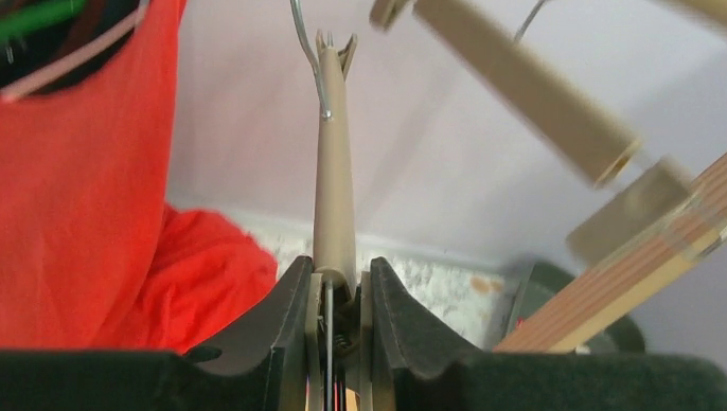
Question: I'd like to know the distance between the point at (545,92) and the point at (209,321). Give it in inches. Round it. Return JSON.
Answer: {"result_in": 19}

Question: Give me the range from the camera to the point at (678,82). Give it in inches. Round it. Return JSON.
Answer: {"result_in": 26}

Question: What's the difference between how far the point at (241,81) is and how far the point at (545,92) is from the camera (inches)? Round it. Return JSON.
Answer: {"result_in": 13}

